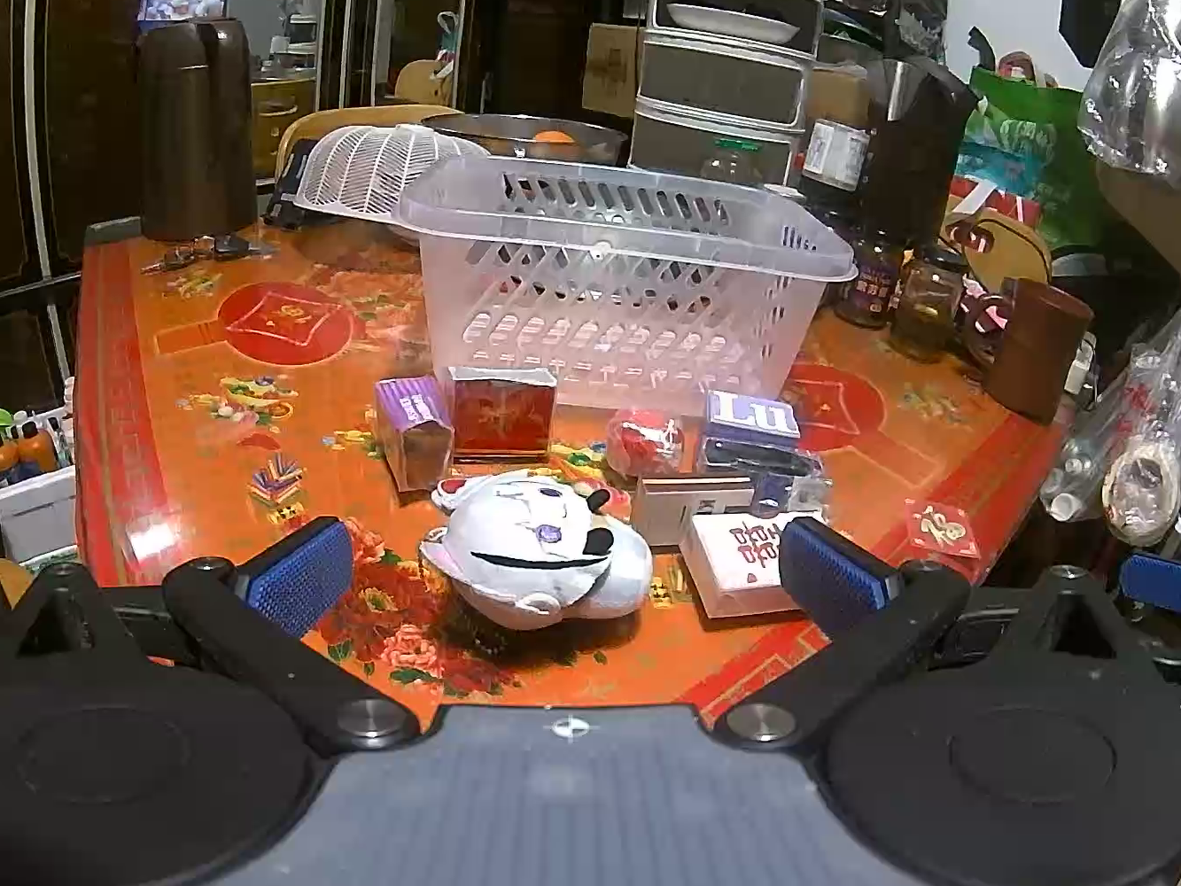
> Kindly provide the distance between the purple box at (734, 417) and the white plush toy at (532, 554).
Approximately 172 mm.
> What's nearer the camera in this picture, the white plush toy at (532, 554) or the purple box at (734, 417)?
The white plush toy.
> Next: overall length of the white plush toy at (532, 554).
Approximately 90 mm.
